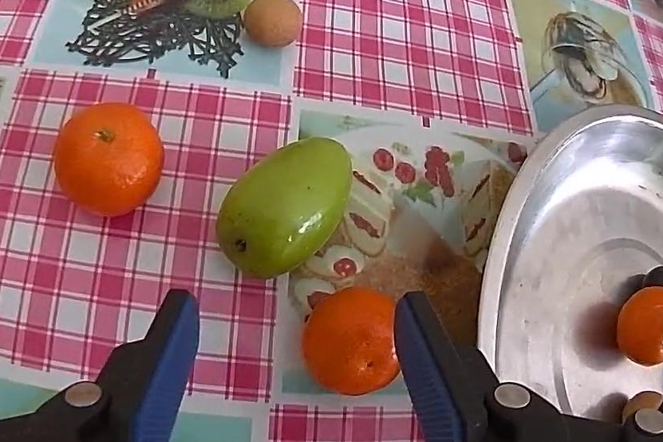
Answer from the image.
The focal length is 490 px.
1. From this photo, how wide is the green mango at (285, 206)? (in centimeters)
3.6
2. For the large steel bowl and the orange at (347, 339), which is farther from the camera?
large steel bowl
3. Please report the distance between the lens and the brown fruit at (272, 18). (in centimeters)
20.3
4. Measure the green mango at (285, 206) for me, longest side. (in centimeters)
5.7
